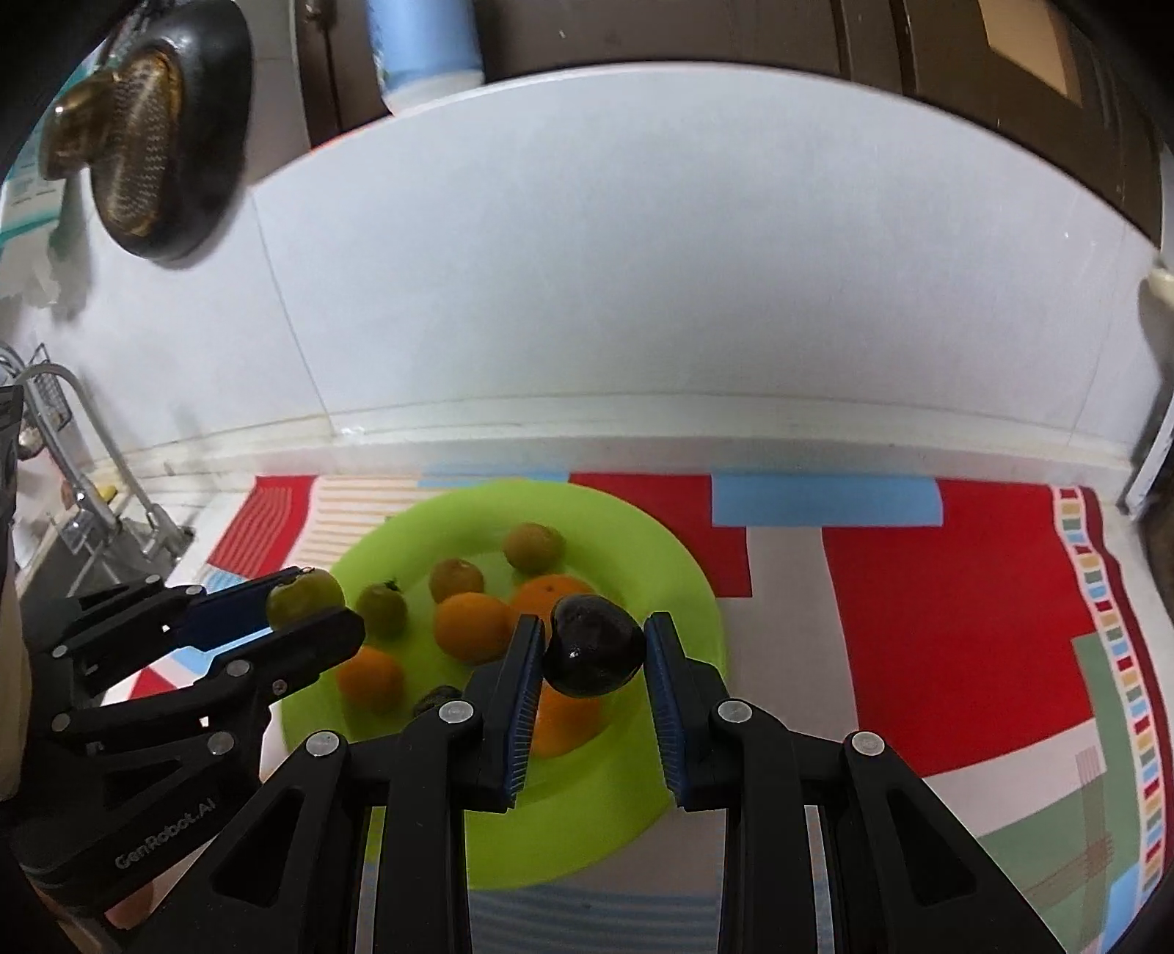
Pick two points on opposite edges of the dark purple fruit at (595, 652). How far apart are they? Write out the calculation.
True size ≈ 2.7 cm
Opposite edges: (589, 697), (603, 596)
Size in the image = √((603 − 589)² + (697 − 596)²) = 102 px
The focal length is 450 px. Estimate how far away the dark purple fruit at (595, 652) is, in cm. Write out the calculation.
Distance = focal length × true size / size in the image = 450 × 2.7 / 102 = 11.9 cm
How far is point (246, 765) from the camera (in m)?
0.062
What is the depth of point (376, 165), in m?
0.170
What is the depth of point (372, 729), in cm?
17.5
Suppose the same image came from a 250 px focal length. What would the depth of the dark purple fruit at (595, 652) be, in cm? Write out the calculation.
Distance = focal length × true size / size in the image = 250 × 2.7 / 102 = 6.6 cm
